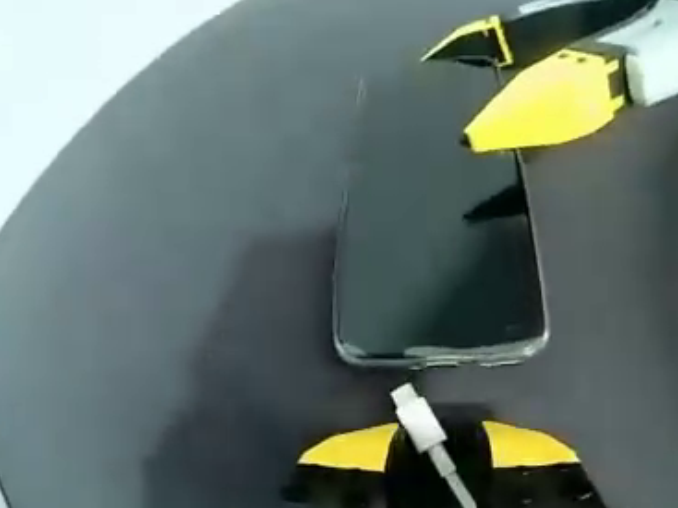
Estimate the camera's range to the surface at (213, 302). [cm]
16.7 cm

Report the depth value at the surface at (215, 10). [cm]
35.9 cm

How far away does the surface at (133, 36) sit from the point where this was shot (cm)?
31.4 cm

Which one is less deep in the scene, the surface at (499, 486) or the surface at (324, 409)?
the surface at (499, 486)

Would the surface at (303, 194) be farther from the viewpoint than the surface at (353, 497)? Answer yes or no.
yes

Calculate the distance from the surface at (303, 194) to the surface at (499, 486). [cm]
14.7 cm

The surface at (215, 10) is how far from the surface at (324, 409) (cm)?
41.6 cm

